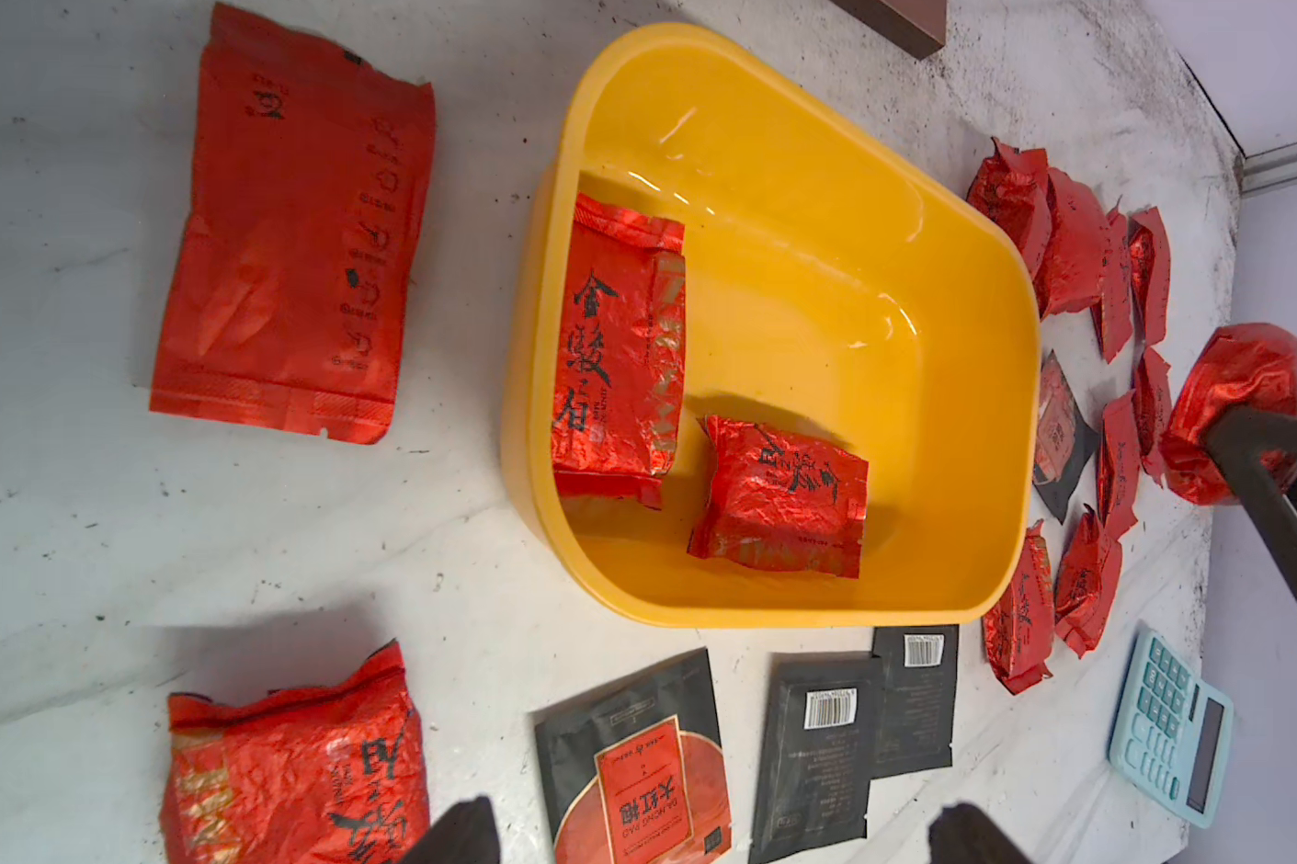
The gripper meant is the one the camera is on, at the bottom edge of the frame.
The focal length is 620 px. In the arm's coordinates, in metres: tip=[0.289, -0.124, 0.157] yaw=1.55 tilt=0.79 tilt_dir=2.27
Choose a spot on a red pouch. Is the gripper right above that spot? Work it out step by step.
Red pouch: at (311, 160)
Where the gripper would land: (467, 656)
Offset right in the picture ≈ -0.046 m
Offset up in the picture ≈ 0.133 m
Picture right, in the arm's axes = (cos(yaw), sin(yaw)) = (cos(1.55), sin(1.55)) = (0.021, 1.000)
Picture up, in the arm's axes = (-sin(yaw), cos(yaw)) = (-1.000, 0.021)
Move = offset right × picture right + offset up × picture up = -0.046 × (0.021, 1.000) + 0.133 × (-1.000, 0.021) = (-0.134, -0.043) m
New position = tip + move = (0.289, -0.124) + (-0.134, -0.043) = (0.155, -0.167) m
Length of the move = √((-0.134)² + (-0.043)²) = 0.141 m
Lined up (within 0.02 m)? 0.141 ≥ 0.02, so no
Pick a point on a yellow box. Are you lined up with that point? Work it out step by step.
Yellow box: at (862, 305)
Where the gripper would land: (467, 656)
Offset right in the picture ≈ 0.189 m
Offset up in the picture ≈ 0.140 m
Picture right, in the arm's axes = (cos(yaw), sin(yaw)) = (cos(1.55), sin(1.55)) = (0.021, 1.000)
Picture up, in the arm's axes = (-sin(yaw), cos(yaw)) = (-1.000, 0.021)
Move = offset right × picture right + offset up × picture up = 0.189 × (0.021, 1.000) + 0.140 × (-1.000, 0.021) = (-0.136, 0.192) m
New position = tip + move = (0.289, -0.124) + (-0.136, 0.192) = (0.153, 0.068) m
Length of the move = √((-0.136)² + 0.192²) = 0.235 m
Lined up (within 0.02 m)? 0.235 ≥ 0.02, so no
